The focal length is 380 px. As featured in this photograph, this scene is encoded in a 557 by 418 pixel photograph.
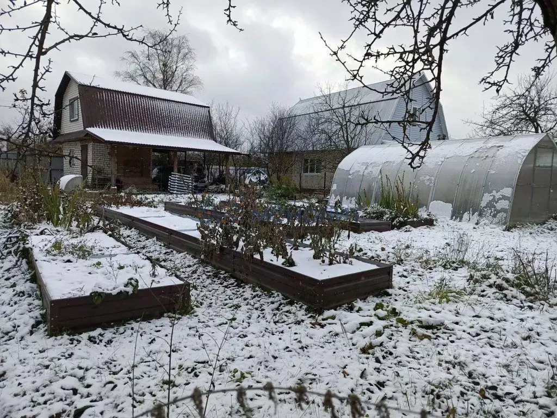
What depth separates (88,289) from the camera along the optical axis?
358cm

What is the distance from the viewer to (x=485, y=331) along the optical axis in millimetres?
3549

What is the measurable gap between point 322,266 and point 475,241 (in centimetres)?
456

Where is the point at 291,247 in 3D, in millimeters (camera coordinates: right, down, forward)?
(183, 527, 5191)

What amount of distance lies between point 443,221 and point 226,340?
8105 mm

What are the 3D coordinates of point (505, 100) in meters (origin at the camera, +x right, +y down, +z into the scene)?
(6.36, -3.04, 10.59)

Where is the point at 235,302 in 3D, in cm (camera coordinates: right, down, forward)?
(-49, 107, 429)

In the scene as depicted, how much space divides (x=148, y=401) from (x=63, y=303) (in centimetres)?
137

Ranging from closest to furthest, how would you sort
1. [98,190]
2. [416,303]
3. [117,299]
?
[117,299]
[416,303]
[98,190]

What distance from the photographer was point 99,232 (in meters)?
6.55

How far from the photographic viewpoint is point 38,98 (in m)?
2.55

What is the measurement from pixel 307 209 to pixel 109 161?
1584cm

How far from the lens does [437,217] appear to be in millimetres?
10156

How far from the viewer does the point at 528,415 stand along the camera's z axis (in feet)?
7.89

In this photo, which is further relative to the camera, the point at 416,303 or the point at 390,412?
the point at 416,303

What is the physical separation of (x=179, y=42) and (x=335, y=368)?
30305mm

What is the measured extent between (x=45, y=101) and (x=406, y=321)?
360 cm

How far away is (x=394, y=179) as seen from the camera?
37.6ft

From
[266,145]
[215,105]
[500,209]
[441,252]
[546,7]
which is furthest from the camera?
[215,105]

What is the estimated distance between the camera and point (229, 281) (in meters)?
5.00

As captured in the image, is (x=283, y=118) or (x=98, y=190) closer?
(x=98, y=190)

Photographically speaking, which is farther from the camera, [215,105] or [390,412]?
[215,105]

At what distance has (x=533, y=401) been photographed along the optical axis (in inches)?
99.2
